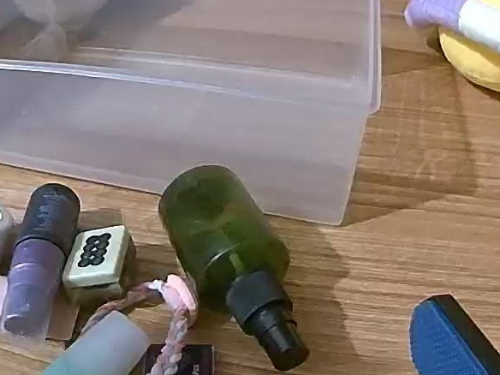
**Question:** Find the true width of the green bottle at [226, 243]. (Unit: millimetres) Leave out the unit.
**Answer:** 39

